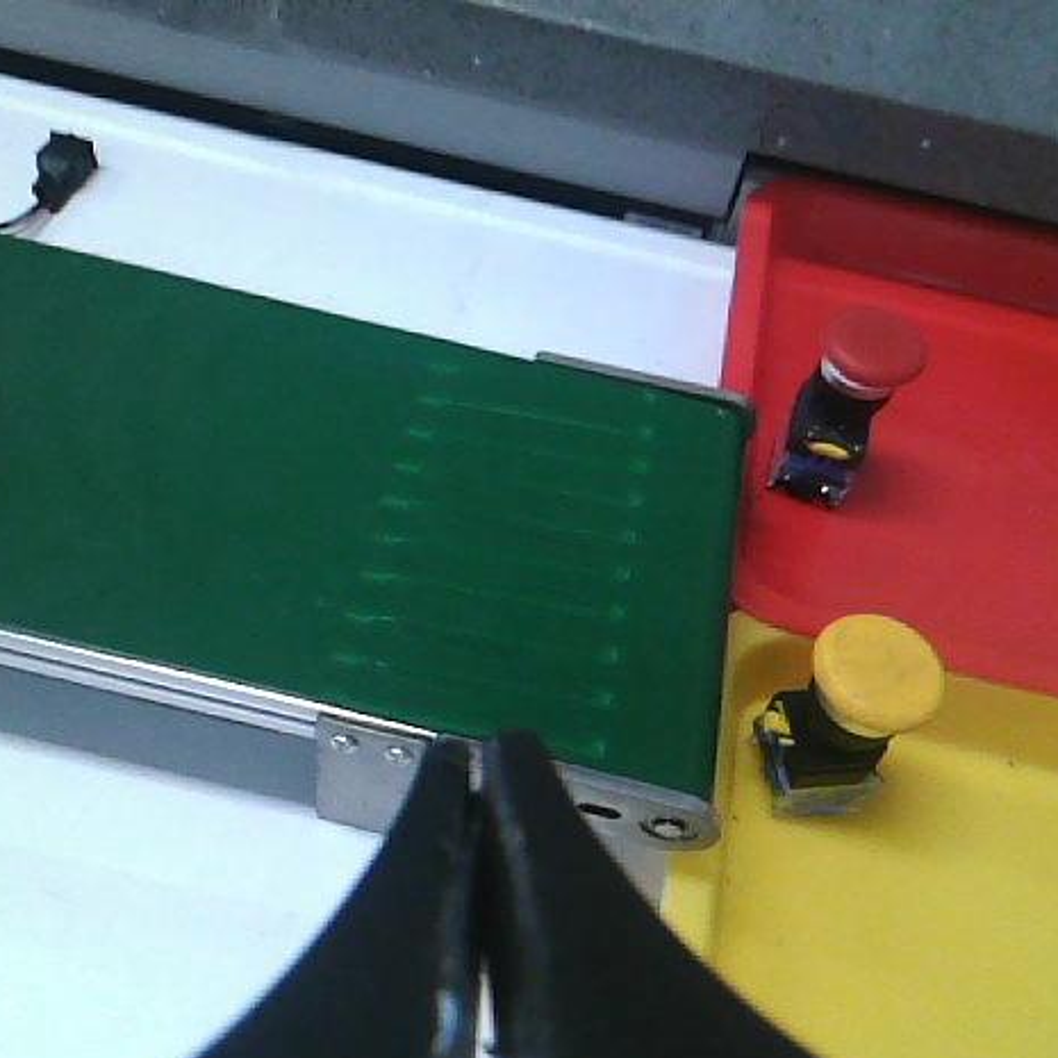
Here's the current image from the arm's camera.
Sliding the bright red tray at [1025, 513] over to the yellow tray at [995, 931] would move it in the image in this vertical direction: down.
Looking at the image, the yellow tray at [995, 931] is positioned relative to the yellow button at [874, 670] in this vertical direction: down.
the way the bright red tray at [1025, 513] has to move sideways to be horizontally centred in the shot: left.
